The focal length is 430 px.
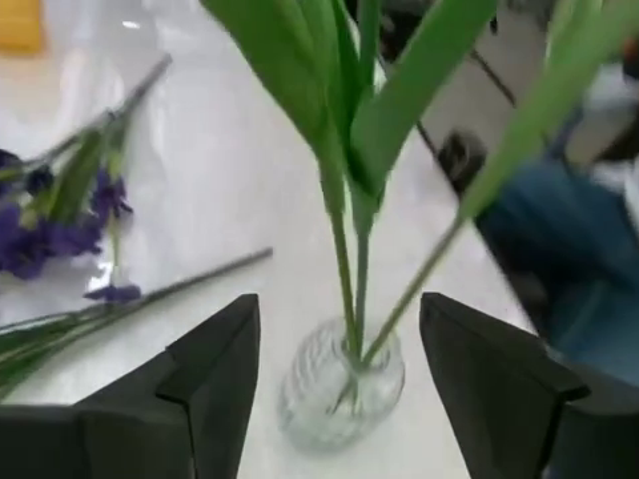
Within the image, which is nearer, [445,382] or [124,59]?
[445,382]

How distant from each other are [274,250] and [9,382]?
0.677 ft

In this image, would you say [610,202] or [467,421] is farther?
[610,202]

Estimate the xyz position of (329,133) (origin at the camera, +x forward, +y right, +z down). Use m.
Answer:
(0.133, 0.003, -0.032)

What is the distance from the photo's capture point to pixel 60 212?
1.049ft

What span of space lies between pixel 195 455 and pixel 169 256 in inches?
11.53

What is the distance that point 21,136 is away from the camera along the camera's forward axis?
0.372 m

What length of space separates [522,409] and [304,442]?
239 mm

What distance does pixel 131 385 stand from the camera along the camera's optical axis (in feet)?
0.200

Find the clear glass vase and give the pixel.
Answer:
(333,391)

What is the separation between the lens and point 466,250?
1.425 ft

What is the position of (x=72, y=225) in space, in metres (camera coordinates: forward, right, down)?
(0.315, -0.187, -0.011)

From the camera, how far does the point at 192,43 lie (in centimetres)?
54.3

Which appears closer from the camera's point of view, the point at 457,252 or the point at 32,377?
the point at 32,377

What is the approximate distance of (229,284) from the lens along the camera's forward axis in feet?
1.104

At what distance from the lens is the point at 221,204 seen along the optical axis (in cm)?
38.6

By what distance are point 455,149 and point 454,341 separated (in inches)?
16.74

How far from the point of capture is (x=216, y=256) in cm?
35.0
